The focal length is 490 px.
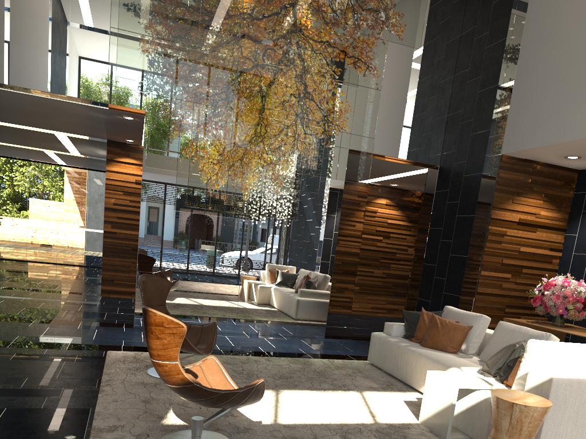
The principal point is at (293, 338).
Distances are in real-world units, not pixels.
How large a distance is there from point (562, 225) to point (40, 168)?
13.3 metres

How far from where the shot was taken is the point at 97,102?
6.07 meters

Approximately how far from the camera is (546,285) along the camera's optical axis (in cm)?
611

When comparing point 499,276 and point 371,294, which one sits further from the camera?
point 371,294

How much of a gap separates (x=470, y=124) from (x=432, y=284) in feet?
7.54

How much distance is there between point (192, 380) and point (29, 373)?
2259mm

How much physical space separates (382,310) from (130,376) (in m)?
7.52

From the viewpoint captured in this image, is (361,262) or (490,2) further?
(361,262)

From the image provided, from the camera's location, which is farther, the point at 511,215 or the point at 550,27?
the point at 511,215

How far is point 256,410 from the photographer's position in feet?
13.2

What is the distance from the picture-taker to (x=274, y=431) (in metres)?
3.64

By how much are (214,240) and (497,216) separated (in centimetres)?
378

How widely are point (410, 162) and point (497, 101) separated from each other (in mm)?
1465

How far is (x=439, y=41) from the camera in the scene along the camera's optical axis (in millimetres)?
7164

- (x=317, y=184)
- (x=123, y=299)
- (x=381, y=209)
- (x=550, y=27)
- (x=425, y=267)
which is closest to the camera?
(x=550, y=27)

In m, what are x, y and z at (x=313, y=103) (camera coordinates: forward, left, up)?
(5.91, -0.24, 2.81)

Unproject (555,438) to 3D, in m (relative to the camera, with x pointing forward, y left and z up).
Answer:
(3.60, -1.92, -0.73)

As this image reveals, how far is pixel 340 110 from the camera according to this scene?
6022mm

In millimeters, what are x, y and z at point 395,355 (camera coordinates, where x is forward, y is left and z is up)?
(5573, -1154, -196)

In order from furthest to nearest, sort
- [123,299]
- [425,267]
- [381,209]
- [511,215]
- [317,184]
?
[381,209] → [123,299] → [425,267] → [317,184] → [511,215]

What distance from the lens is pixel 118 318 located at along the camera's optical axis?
24.1 ft

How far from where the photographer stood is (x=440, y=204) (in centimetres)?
752

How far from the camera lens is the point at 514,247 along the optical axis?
666cm
